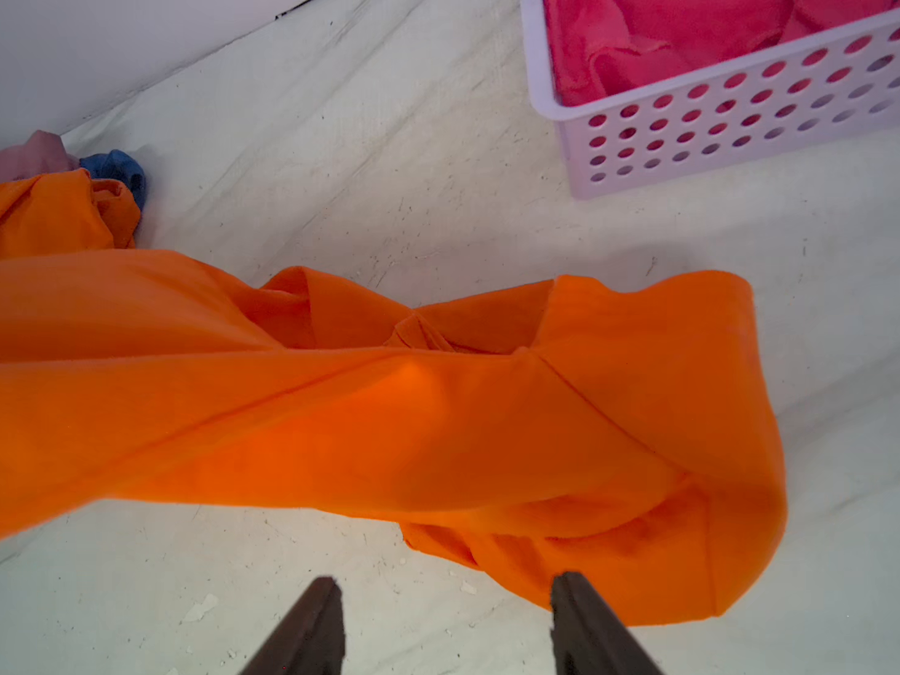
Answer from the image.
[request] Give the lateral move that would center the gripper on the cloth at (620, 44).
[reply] Right: 91 millimeters
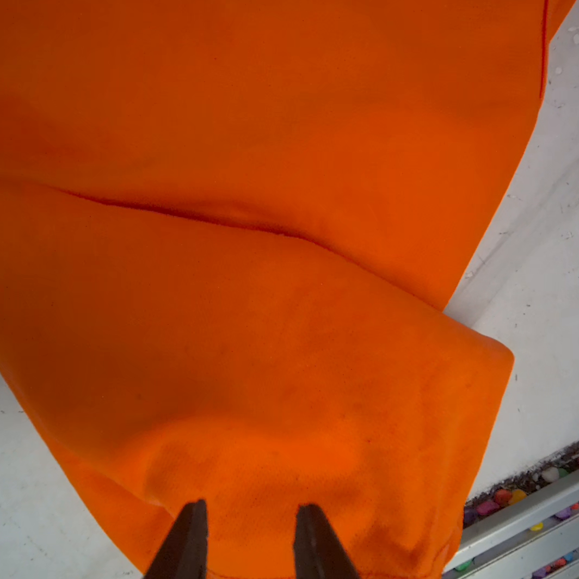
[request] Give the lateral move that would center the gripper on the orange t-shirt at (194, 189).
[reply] Left: 27 millimeters
